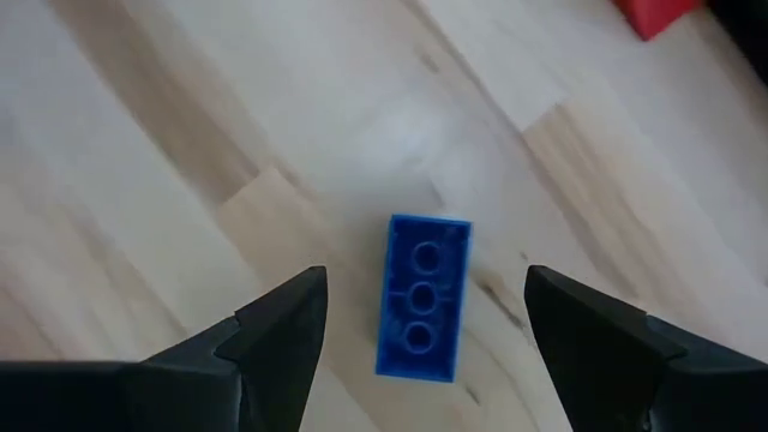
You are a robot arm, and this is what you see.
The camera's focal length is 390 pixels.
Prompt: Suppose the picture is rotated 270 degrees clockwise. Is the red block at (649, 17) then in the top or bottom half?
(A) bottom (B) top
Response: B

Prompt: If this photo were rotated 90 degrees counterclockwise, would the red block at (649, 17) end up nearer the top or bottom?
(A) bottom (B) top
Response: B

